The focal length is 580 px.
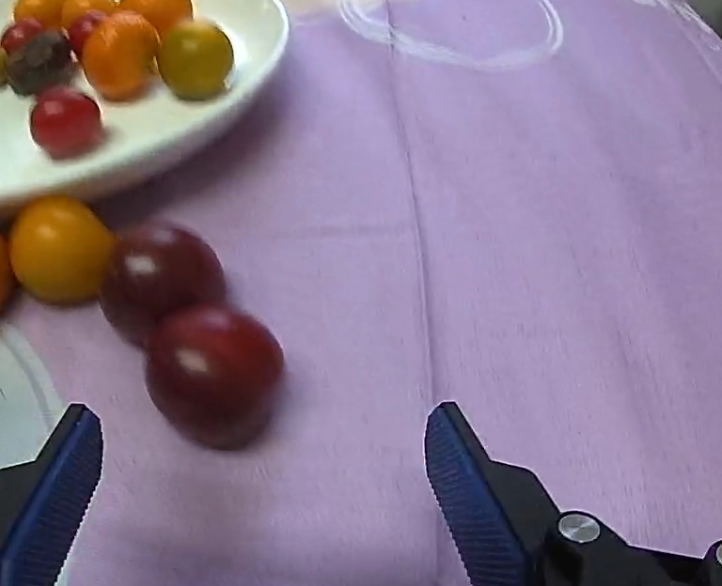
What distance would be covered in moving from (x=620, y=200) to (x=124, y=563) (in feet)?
0.789

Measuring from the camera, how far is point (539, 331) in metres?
0.199

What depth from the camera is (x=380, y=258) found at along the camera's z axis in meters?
0.218

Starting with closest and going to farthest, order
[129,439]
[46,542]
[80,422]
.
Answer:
[46,542]
[80,422]
[129,439]

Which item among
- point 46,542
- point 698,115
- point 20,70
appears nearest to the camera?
point 46,542

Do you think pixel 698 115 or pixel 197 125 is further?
pixel 698 115

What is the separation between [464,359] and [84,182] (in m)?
0.147

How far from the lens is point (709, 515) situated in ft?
0.509

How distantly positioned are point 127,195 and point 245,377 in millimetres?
124

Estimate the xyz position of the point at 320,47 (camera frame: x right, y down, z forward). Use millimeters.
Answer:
(-20, -140, 310)

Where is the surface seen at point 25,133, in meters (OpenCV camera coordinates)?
(-0.165, -0.080, 0.246)

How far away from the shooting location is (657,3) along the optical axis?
0.388m

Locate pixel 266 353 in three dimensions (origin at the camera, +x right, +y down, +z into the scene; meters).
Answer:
(-0.026, 0.017, 0.156)

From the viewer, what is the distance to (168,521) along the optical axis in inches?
5.92

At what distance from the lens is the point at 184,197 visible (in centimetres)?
23.2

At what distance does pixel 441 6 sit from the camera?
34.4cm

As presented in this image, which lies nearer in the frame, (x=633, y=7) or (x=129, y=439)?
(x=129, y=439)

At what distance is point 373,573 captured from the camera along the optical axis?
0.481 feet

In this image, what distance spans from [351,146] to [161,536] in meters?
0.184

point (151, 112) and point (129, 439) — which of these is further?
point (151, 112)

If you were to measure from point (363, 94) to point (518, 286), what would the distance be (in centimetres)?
13.3

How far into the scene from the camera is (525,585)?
0.072 metres

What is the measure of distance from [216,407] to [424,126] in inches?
6.94
